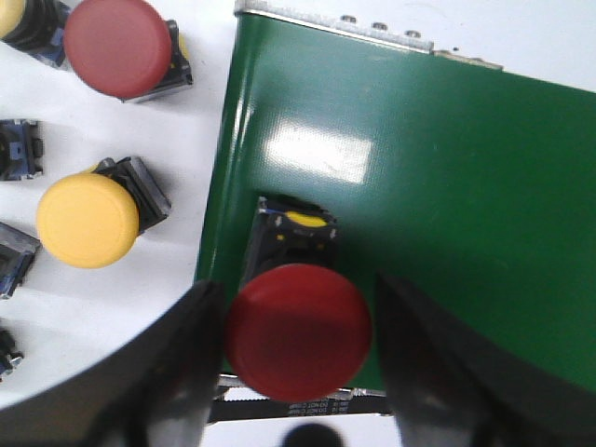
In reality, the red button located at (x=299, y=330) is 0.038 metres wide.
The estimated distance from the yellow button located at (x=88, y=214) to the red button located at (x=299, y=330) is 0.105 metres.
